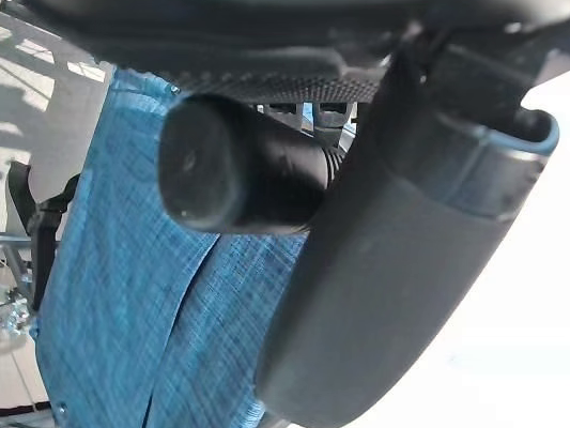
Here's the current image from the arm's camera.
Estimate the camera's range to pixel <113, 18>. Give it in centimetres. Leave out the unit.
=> 4
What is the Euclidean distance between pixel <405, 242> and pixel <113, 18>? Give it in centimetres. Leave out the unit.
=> 5
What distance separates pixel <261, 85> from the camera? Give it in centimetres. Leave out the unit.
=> 6
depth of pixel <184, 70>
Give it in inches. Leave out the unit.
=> 2
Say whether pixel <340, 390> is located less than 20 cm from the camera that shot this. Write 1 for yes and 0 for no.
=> 1
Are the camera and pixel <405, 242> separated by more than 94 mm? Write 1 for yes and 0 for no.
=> 0
